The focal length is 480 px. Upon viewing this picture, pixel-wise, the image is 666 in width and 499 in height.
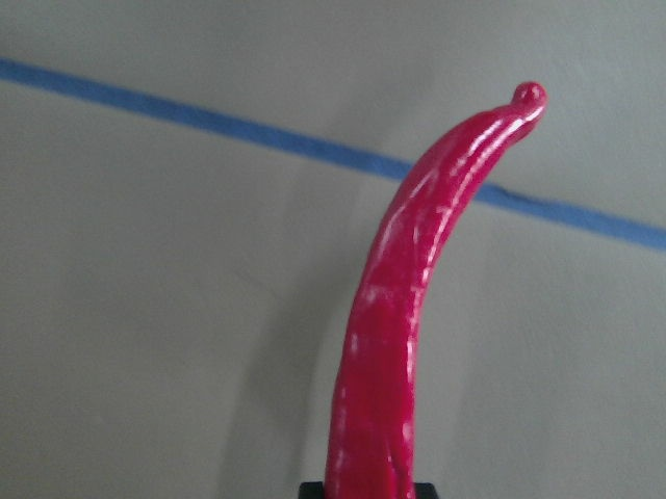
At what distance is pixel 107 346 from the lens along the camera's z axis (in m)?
0.20

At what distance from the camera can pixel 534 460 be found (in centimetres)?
20.3

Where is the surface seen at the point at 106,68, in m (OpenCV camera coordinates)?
(-0.101, -0.082, 0.215)

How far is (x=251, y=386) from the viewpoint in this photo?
0.666ft

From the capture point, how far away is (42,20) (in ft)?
0.71

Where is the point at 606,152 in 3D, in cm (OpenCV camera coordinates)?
(11.8, -4.4, 21.0)

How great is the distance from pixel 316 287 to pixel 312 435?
6.2 centimetres

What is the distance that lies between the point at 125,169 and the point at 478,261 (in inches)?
6.23

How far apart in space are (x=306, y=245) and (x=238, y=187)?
1.53 inches

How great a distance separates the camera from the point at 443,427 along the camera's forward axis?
0.667 ft

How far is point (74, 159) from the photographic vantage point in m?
0.21

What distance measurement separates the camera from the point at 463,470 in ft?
0.66

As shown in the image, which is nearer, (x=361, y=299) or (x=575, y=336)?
(x=361, y=299)

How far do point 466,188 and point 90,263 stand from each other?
158mm

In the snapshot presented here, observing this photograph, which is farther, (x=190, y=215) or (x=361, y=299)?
(x=190, y=215)

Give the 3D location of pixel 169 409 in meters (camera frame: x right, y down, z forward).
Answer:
(-0.069, 0.066, 0.202)

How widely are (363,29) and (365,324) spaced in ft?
0.47

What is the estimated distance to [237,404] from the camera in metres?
0.20

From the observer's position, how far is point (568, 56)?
0.696ft

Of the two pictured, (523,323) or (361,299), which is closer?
(361,299)

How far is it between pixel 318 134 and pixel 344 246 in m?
0.05
